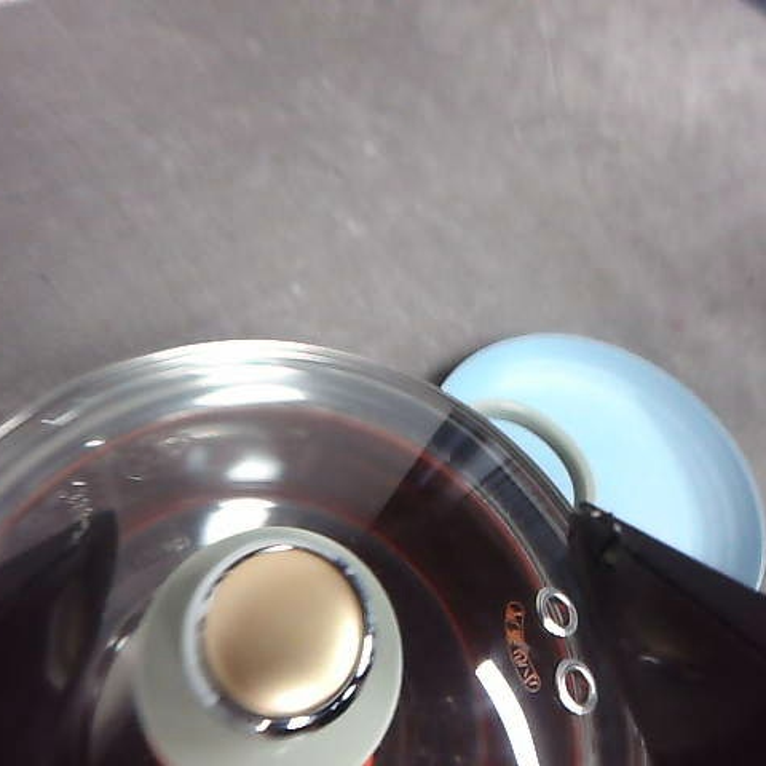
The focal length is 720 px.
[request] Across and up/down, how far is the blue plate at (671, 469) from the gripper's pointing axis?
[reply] 201 mm right, then 136 mm down.
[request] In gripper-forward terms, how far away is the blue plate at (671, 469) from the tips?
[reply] Approximately 290 mm.
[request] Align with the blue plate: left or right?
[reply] Right.
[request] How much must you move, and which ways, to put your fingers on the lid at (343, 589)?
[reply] 1 mm left, then 43 mm down, then 41 mm forward.
